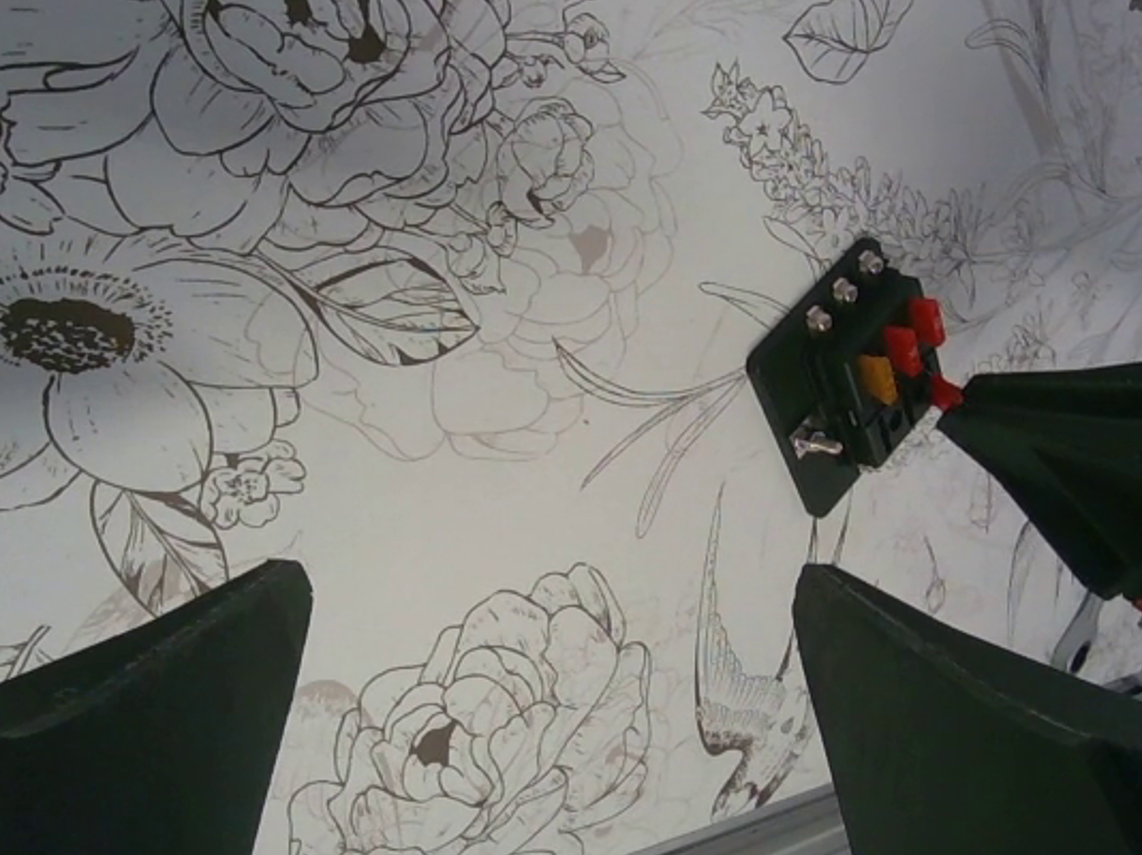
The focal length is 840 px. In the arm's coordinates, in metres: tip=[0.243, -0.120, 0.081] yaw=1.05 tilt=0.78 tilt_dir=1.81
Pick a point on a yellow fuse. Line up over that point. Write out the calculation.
Yellow fuse: at (880, 379)
Spot straight below the gripper: (352, 457)
Offset right in the picture: about 0.182 m
Offset up in the picture: about -0.003 m
Picture right, in the arm's axes = (cos(yaw), sin(yaw)) = (cos(1.05), sin(1.05)) = (0.498, 0.867)
Picture up, in the arm's axes = (-sin(yaw), cos(yaw)) = (-0.867, 0.498)
Move = offset right * picture right + offset up * picture up = 0.182 * (0.498, 0.867) + (-0.003) * (-0.867, 0.498) = (0.093, 0.156) m
Target = tip + move = (0.243, -0.120) + (0.093, 0.156) = (0.336, 0.036) m
Distance to move = sqrt(0.093^2 + 0.156^2) = 0.182 m
Lined up before moving (within 0.02 m)? 0.182 >= 0.02, so no
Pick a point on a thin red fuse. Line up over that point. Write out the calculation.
Thin red fuse: at (927, 315)
Spot straight below the gripper: (352, 457)
Offset right in the picture: about 0.205 m
Offset up in the picture: about 0.016 m
Picture right, in the arm's axes = (cos(yaw), sin(yaw)) = (cos(1.05), sin(1.05)) = (0.498, 0.867)
Picture up, in the arm's axes = (-sin(yaw), cos(yaw)) = (-0.867, 0.498)
Move = offset right * picture right + offset up * picture up = 0.205 * (0.498, 0.867) + 0.016 * (-0.867, 0.498) = (0.088, 0.186) m
Target = tip + move = (0.243, -0.120) + (0.088, 0.186) = (0.331, 0.066) m
Distance to move = sqrt(0.088^2 + 0.186^2) = 0.206 m
Lined up before moving (within 0.02 m)? 0.206 >= 0.02, so no
